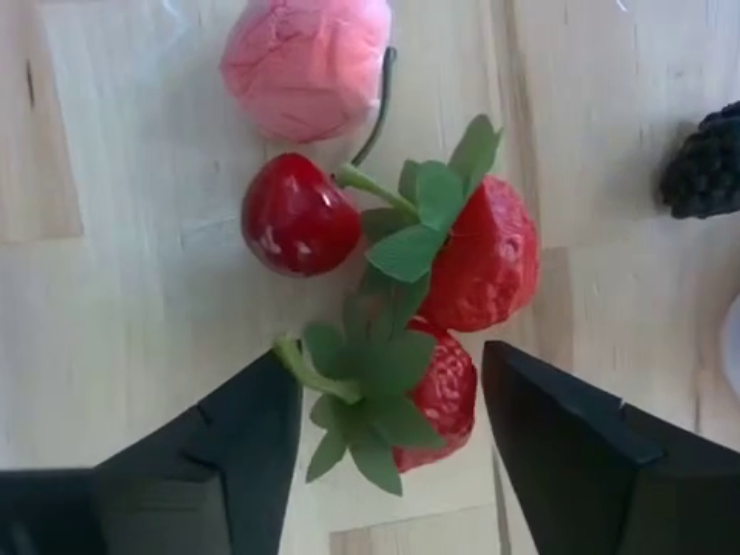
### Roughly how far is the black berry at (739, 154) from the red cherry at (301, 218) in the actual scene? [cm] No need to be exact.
I get 9 cm.

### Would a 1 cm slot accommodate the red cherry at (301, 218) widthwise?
No.

